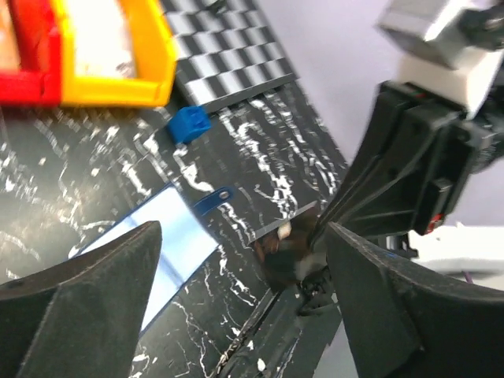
> Estimate the left/right move needed to align the gripper with the red bin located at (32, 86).
(a) left 19.1 centimeters
(b) right 19.1 centimeters
(a)
> Along the gripper's axis, how far is the red bin ahead of the jaws?
(a) 16.6 centimeters
(b) 11.3 centimeters
(c) 7.7 centimeters
(d) 5.2 centimeters
(a)
> Are my fingertips within 10 centimeters of the small blue block?
(a) No
(b) Yes
(a)
